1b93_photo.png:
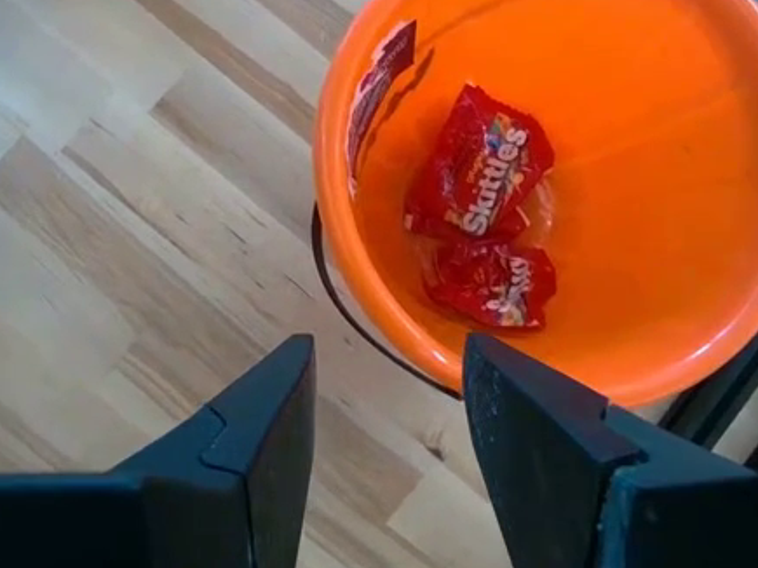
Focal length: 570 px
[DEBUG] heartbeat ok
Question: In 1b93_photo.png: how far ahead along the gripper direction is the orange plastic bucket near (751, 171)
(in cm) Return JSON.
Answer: {"answer_cm": 10.6}

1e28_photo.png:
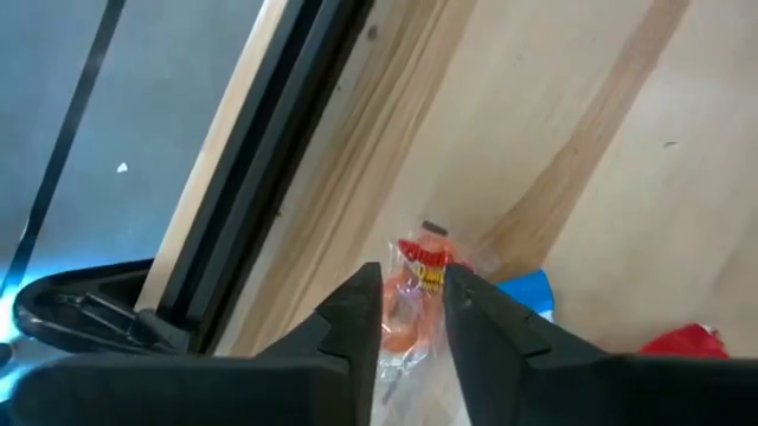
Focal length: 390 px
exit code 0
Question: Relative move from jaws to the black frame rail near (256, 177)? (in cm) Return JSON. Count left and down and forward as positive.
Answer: {"left_cm": 5.5, "down_cm": -2.1, "forward_cm": 3.8}

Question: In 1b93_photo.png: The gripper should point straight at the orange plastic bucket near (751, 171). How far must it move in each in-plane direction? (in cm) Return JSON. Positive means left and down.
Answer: {"left_cm": -13.7, "down_cm": -1.4}

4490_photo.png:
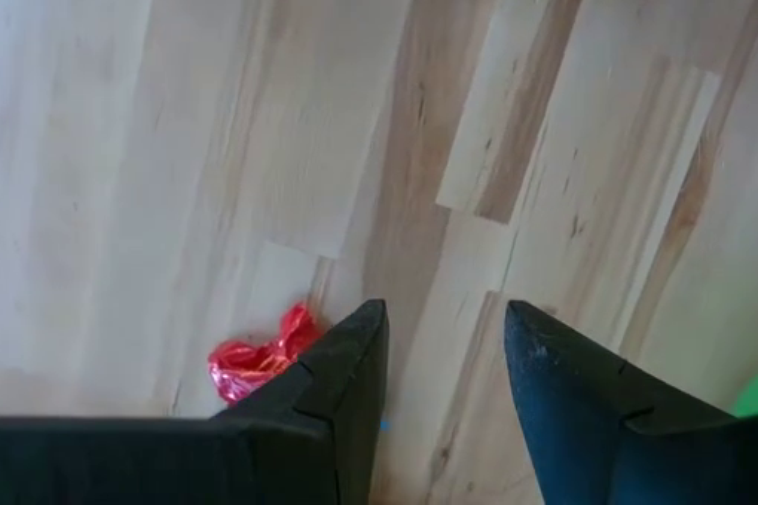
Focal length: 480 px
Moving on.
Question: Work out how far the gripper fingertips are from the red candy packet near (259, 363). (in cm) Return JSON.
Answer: {"answer_cm": 19.6}

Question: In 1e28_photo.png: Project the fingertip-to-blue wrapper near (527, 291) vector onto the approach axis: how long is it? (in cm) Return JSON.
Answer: {"answer_cm": 1.0}

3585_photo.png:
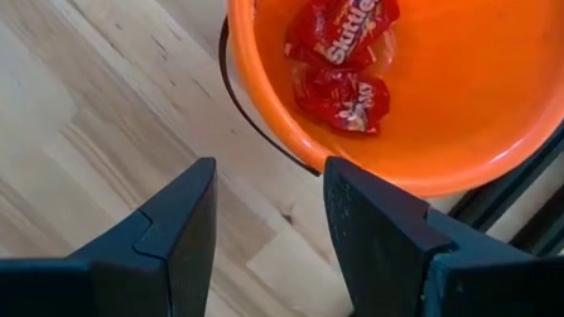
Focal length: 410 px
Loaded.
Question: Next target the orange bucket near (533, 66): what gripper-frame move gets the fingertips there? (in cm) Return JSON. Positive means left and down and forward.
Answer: {"left_cm": -13.7, "down_cm": -0.2, "forward_cm": 10.1}

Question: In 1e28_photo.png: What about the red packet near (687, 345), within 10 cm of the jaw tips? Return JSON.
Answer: {"answer": true}

